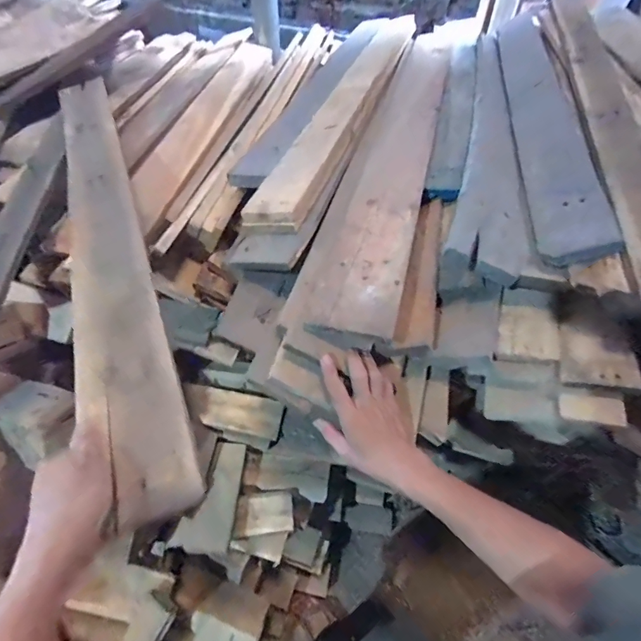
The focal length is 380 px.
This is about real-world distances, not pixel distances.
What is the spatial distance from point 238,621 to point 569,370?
0.812m

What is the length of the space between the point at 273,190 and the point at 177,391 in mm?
398

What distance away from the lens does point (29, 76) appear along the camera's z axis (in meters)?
0.965

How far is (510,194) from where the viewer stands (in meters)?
0.643

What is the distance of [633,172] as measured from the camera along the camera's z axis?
1.938 feet

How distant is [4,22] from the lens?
1.081 meters

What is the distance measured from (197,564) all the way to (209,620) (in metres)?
0.111

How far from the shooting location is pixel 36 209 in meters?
0.716

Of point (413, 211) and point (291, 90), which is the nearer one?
point (413, 211)

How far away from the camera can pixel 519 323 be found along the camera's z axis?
0.576m

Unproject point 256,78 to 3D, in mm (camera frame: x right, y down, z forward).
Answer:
(-214, -813, 1306)

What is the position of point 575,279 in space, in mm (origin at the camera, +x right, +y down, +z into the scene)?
(350, -56, 527)

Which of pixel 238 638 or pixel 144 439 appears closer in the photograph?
pixel 144 439

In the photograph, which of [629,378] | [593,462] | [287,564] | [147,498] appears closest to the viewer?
[147,498]

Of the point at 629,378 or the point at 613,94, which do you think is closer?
the point at 629,378

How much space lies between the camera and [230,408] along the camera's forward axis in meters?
0.914

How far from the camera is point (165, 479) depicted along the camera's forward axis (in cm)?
35.9

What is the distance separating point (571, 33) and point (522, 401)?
2.977 ft

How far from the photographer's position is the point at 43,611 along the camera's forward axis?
0.852 feet

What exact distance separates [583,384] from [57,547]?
603 mm

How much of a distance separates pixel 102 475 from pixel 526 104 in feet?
3.322

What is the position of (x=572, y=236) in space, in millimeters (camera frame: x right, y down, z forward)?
(357, -118, 546)

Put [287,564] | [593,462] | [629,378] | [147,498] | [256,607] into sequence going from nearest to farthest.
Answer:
[147,498], [629,378], [593,462], [256,607], [287,564]
